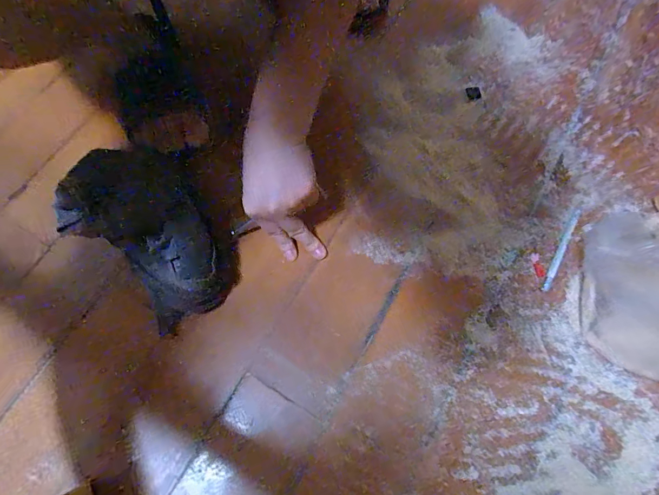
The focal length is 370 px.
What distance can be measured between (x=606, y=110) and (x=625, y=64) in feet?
0.231

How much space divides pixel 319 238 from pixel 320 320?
8.9 cm

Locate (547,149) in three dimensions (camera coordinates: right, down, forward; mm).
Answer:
(259, -117, 442)

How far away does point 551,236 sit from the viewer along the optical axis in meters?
0.402

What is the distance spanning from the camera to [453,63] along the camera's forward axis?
49.0cm

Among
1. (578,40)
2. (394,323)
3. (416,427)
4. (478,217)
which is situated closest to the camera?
(416,427)

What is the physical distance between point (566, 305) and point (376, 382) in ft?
0.684

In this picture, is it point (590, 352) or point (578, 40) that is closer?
point (590, 352)

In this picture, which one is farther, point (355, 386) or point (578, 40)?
point (578, 40)

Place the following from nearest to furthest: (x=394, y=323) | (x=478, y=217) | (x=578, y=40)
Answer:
1. (x=394, y=323)
2. (x=478, y=217)
3. (x=578, y=40)

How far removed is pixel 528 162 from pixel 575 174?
0.174ft

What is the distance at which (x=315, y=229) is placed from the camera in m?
0.410

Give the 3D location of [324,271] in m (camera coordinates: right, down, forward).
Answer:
(-0.006, 0.026, 0.405)

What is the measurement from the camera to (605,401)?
345mm

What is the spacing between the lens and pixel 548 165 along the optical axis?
435mm

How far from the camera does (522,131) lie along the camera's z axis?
0.458 m

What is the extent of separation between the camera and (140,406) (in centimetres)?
38.0

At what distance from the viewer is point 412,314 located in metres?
0.382

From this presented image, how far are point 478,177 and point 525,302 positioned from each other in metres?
0.153

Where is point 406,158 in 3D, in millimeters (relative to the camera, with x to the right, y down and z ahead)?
(92, -106, 445)

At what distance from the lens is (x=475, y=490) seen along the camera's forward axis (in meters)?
0.327

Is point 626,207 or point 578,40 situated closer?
point 626,207

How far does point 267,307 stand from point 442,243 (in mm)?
205
